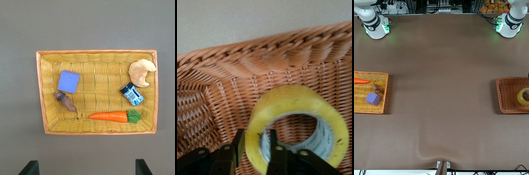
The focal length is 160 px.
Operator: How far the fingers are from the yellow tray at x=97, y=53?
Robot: 42.2 cm
